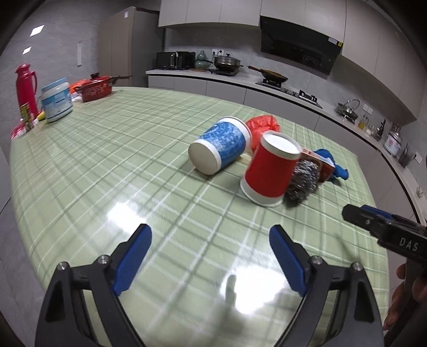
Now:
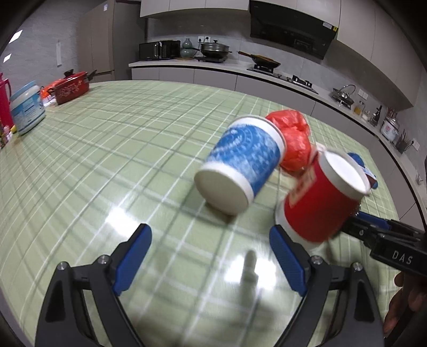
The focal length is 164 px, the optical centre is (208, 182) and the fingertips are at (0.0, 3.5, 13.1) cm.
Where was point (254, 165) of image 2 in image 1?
[222, 142]
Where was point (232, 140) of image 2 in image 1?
[212, 129]
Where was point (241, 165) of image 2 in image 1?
[214, 142]
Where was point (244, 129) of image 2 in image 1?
[221, 123]
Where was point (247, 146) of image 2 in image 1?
[220, 132]
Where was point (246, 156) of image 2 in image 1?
[218, 137]
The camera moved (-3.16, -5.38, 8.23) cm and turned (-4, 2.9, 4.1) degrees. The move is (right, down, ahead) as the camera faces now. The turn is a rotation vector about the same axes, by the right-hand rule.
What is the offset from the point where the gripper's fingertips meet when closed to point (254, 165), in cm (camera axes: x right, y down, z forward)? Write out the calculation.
Match in image 1: (222, 142)
Lens distortion: small
With the camera's turn undone = (222, 142) rotated by (4, -2.9, -4.1) degrees = (211, 129)
Disparity in x = 211 - 254 = -43 px
Pixels from centre = 211 - 208 = 3 px
Depth = (focal length * move right - pixels from centre * move ahead) / disparity = (164 * (-3.16) - 3 * 8.23) / (-43) = (-518.24 - 24.69) / (-43) = -542.93 / (-43) = 12.6 cm
Right of the camera: about 3.7 cm
Down from the camera: about -1.3 cm
From the fingertips = (right, down, depth) - fingertips = (3.7, -1.3, 12.6) - (0.0, 3.5, 13.1) = (3.7, -4.8, -0.5) cm
Would closing now pinch that exact spot? no
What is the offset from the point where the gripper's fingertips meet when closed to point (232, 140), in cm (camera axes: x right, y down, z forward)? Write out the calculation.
Match in image 1: (212, 129)
Lens distortion: small
With the camera's turn undone = (212, 129) rotated by (4, -2.9, -4.1) degrees = (199, 116)
Disparity in x = 199 - 232 = -33 px
Pixels from centre = 199 - 208 = -9 px
Depth = (focal length * move right - pixels from centre * move ahead) / disparity = (164 * (-3.16) - (-9) * 8.23) / (-33) = (-518.24 - (-74.07)) / (-33) = -444.17 / (-33) = 13.5 cm
Right of the camera = (x - centre x) * depth / focal length = (232 - 208) * 13.5 / 164 = 2.0 cm
Down from the camera = (y - centre y) * depth / focal length = (140 - 182) * 13.5 / 164 = -3.5 cm
From the fingertips = (right, down, depth) - fingertips = (2.0, -3.5, 13.5) - (0.0, 3.5, 13.1) = (2.0, -7.0, 0.4) cm
Would closing now pinch that exact spot? no
